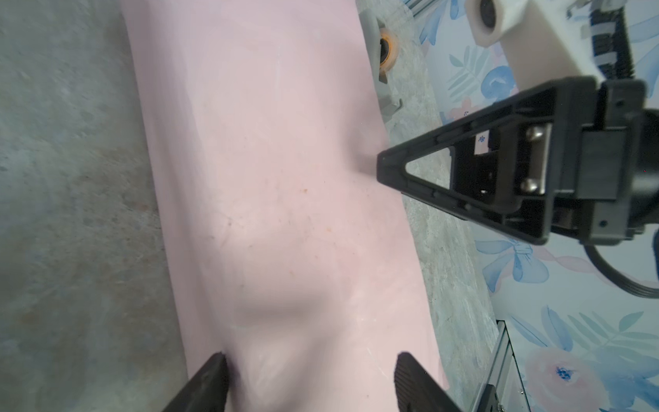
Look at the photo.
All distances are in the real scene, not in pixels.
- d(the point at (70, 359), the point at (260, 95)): 5 inches.
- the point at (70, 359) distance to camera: 4 inches.
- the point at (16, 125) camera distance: 4 inches.
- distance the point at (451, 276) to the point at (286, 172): 16 inches.
